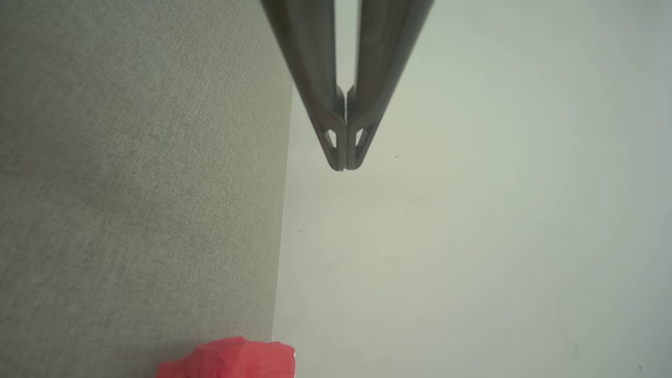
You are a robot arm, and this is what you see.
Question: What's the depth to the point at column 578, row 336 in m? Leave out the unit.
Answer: 0.342

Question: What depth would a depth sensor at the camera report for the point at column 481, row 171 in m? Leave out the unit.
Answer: 0.372

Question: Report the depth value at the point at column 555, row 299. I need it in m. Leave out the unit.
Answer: 0.340

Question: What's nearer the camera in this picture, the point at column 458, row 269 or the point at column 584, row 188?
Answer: point at column 458, row 269

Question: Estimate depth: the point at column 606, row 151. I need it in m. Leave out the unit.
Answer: 0.443

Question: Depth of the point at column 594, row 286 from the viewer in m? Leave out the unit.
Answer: 0.362

